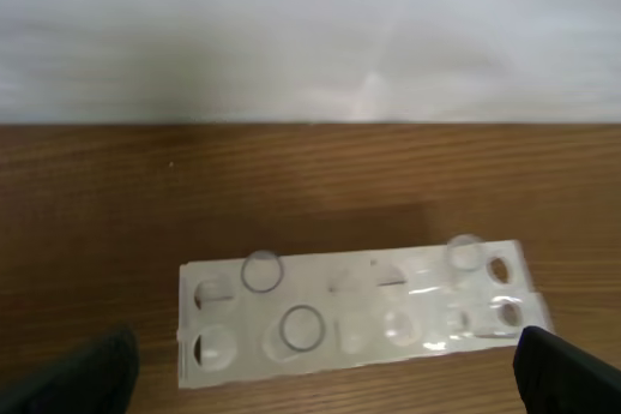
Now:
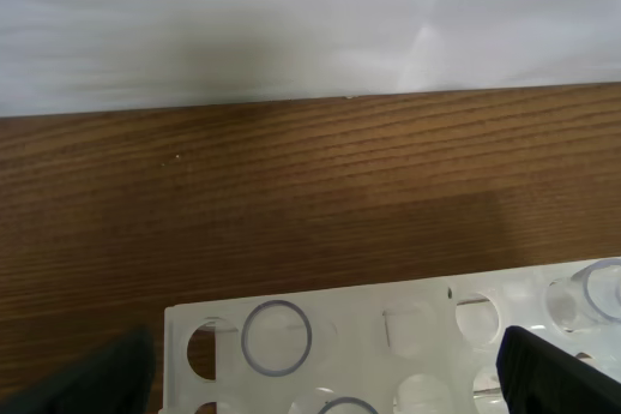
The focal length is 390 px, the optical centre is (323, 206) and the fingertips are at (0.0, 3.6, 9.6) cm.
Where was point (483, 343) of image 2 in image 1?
[394, 295]
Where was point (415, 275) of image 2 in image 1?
[350, 249]
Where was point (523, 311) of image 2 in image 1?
[422, 276]
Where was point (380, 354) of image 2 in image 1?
[325, 297]
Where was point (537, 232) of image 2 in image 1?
[453, 235]
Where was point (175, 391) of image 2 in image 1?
[187, 318]
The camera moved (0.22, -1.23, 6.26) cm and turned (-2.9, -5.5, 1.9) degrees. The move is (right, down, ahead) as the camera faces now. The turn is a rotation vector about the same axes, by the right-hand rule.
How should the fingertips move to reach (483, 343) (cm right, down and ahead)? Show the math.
In image 1: (394, 295)
Lens distortion: small
Without the rotation = (394, 295) rotated by (2.9, 5.5, -1.9) degrees = (435, 273)
Shift in y = 273 - 343 = -70 px
Pixels from centre = 273 - 206 = 67 px
Depth = (focal length × move down - pixels from centre × move ahead) / shift = (390 × (-1.23) - 67 × 6.26) / (-70) = (-479.7 - 419.42) / (-70) = -899.12 / (-70) = 12.8 cm
Right of the camera = (x - centre x) × depth / focal length = (483 - 323) × 12.8 / 390 = 5.3 cm
Down from the camera = (y - centre y) × depth / focal length = (343 - 206) × 12.8 / 390 = 4.5 cm
Offset = (right, down, depth) - fingertips = (5.3, 4.5, 12.8) - (0.0, 3.6, 9.6) = (5.3, 0.9, 3.2) cm
Between the fingers? no
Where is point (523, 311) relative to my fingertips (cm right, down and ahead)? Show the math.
In image 1: (422, 276)
Lens distortion: small
Without the rotation = (422, 276) rotated by (2.9, 5.5, -1.9) degrees = (464, 254)
Shift in x = 464 - 523 = -59 px
Pixels from centre = 464 - 323 = 141 px
Depth = (focal length × move right - pixels from centre × move ahead) / shift = (390 × 0.22 - 141 × 6.26) / (-59) = (85.8 - 882.66) / (-59) = -796.86 / (-59) = 13.5 cm
Right of the camera = (x - centre x) × depth / focal length = (523 - 323) × 13.5 / 390 = 6.9 cm
Down from the camera = (y - centre y) × depth / focal length = (311 - 206) × 13.5 / 390 = 3.6 cm
Offset = (right, down, depth) - fingertips = (6.9, 3.6, 13.5) - (0.0, 3.6, 9.6) = (6.9, 0.0, 3.9) cm
Between the fingers? no
